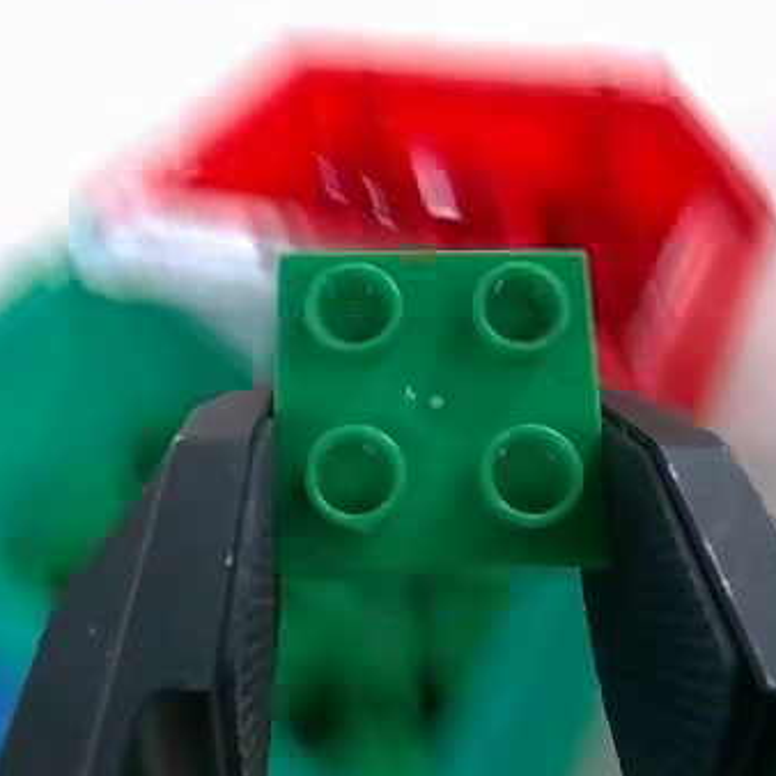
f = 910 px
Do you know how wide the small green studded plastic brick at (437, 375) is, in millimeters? About 30 millimeters across.
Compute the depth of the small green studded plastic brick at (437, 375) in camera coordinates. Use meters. Depth: 0.086 meters.
